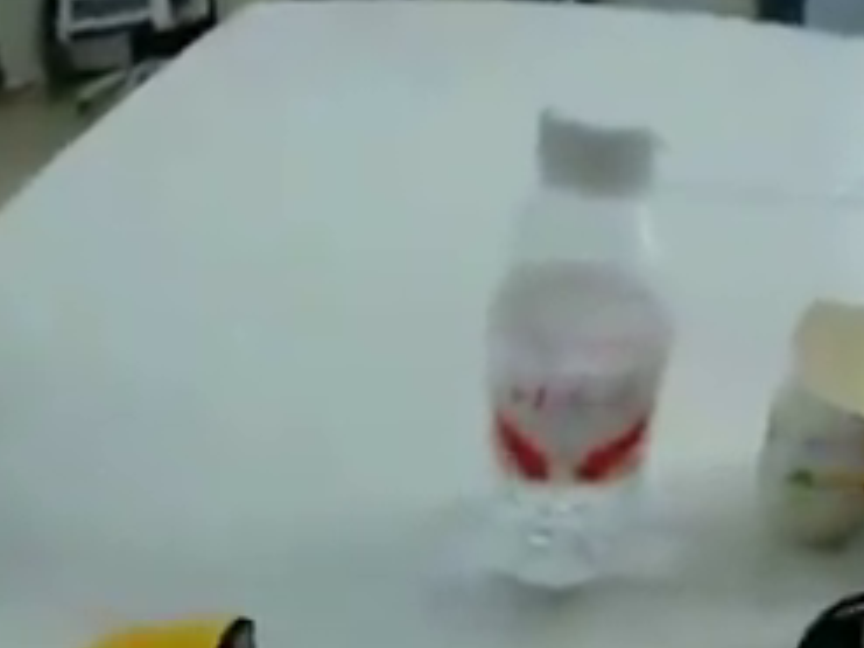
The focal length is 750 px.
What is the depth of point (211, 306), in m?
0.400
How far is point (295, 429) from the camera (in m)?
0.328
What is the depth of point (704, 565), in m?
0.280
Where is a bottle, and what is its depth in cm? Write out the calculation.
Position in the image: (564, 362)
Edges: (487, 350), (669, 350)
Size in pixels = 669 - 487 = 182 px
Actual size: about 5.3 cm
Distance = focal length * actual size / size in pixels = 750 * 5.3 / 182 = 21.8 cm
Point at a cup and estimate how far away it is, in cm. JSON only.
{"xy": [855, 415], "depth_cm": 24.4}
